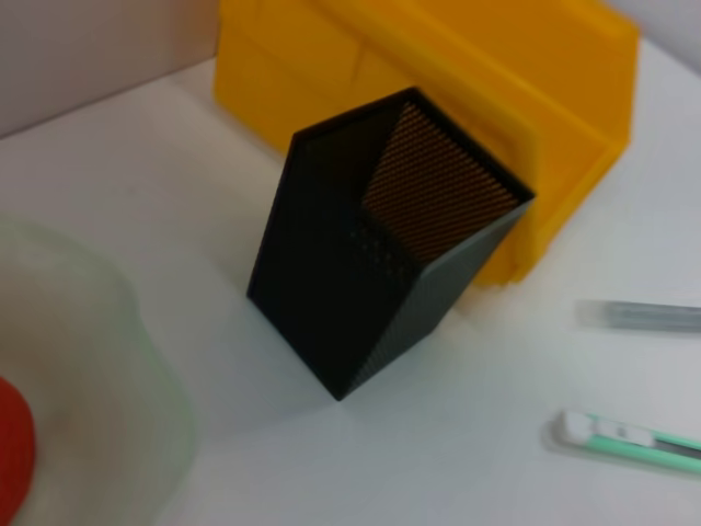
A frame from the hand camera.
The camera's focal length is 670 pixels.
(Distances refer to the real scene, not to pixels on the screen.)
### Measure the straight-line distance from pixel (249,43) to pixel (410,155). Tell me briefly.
It comes to 125 mm.

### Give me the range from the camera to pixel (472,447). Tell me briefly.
Maybe 323 mm.

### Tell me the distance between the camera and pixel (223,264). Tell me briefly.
Somewhere near 351 mm.

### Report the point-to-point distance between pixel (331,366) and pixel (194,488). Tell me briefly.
I get 79 mm.

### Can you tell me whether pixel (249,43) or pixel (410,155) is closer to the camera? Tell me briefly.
Pixel (410,155) sits closer.

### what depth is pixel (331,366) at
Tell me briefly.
I'd say 309 mm.

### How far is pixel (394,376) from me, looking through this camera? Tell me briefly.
Around 335 mm.

